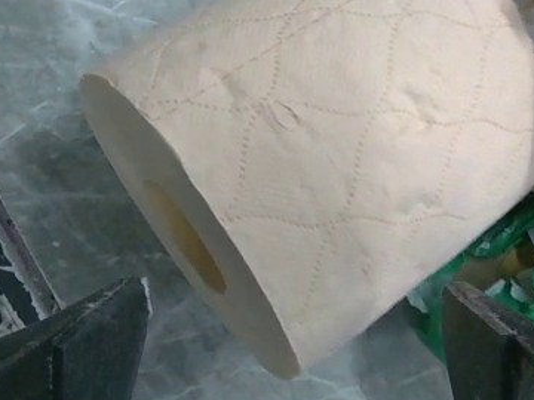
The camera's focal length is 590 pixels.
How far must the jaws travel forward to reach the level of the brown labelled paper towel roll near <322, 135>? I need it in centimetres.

About 2.4 centimetres.

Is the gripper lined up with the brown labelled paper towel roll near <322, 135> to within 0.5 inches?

no

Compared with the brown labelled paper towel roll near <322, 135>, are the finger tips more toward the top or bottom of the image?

Bottom.

